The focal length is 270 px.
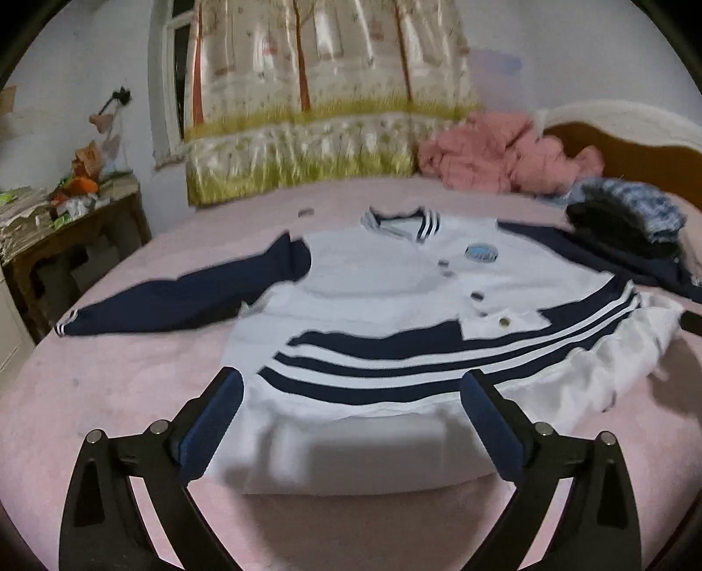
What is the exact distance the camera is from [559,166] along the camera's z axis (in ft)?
2.270

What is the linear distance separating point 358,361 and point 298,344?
66 millimetres

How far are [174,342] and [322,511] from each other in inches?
10.75

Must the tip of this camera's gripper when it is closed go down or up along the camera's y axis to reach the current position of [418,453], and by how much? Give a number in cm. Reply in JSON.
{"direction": "down", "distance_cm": 7.3}

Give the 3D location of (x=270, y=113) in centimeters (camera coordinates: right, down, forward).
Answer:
(-36.8, -83.9, 102.2)

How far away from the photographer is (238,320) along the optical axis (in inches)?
12.27

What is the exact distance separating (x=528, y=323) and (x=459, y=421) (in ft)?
0.529

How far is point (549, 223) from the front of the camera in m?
0.567

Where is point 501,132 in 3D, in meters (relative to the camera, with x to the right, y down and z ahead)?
(0.632, -0.662, 0.839)

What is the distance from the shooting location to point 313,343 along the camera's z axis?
264 mm

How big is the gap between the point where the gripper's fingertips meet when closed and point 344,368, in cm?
10.7

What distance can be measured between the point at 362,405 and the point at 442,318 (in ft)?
0.448

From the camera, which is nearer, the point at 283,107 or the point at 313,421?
the point at 313,421

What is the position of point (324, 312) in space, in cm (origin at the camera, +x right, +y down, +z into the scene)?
(-2.7, 2.2, 30.0)

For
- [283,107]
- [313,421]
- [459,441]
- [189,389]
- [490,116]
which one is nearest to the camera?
[459,441]

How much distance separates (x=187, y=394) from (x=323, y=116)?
1.272 meters

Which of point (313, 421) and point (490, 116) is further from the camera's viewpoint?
point (490, 116)

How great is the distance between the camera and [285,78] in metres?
0.963

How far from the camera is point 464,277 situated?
0.362 metres

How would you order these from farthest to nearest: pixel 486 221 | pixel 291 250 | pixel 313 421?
1. pixel 486 221
2. pixel 291 250
3. pixel 313 421

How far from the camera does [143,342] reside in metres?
0.290

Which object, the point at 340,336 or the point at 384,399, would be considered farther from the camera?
the point at 340,336

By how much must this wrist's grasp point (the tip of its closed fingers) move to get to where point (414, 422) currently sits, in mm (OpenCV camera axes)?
(48, 60, 46)

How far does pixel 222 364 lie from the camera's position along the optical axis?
25.0cm

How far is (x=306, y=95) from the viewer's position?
3.384 ft

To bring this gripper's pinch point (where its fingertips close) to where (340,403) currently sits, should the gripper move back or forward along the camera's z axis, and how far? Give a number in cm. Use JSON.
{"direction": "forward", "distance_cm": 7.1}

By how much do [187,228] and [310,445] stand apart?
94.2cm
